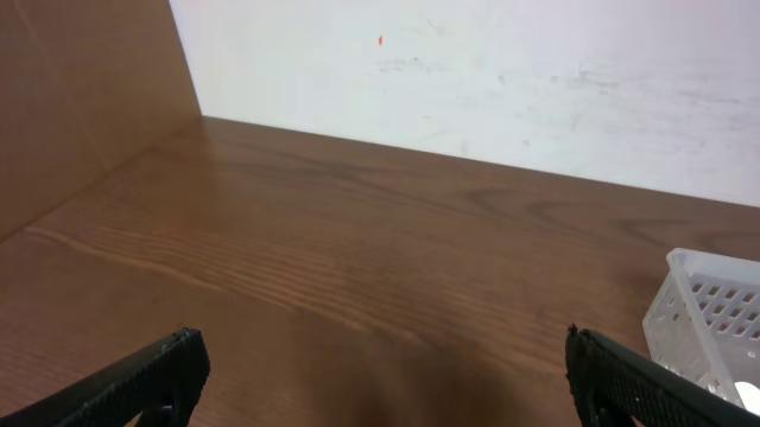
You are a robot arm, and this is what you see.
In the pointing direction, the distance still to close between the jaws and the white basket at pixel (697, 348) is 13.7 centimetres.
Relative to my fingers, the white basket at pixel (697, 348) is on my right.
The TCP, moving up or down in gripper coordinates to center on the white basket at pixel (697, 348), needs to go 13.8 centimetres down.
